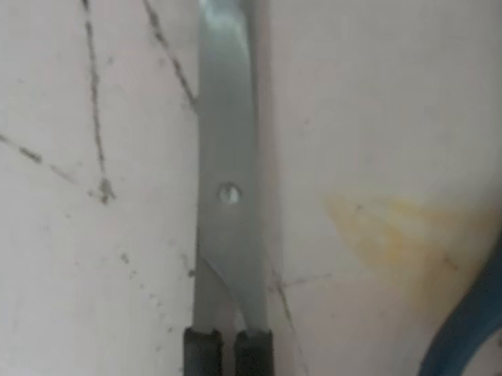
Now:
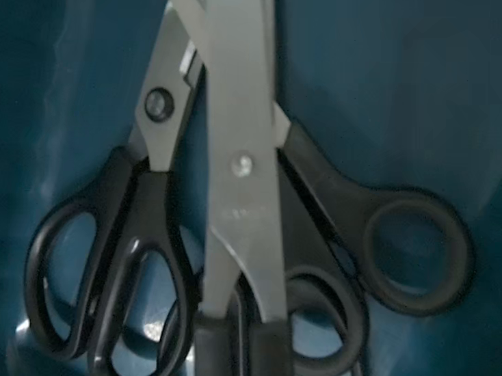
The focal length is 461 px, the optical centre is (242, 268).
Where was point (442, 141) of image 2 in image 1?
out of view
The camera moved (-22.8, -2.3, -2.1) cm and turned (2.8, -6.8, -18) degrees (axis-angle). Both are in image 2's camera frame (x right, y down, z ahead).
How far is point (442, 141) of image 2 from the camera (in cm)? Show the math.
In image 1: out of view, so can't triangulate
Estimated depth: about 13.3 cm
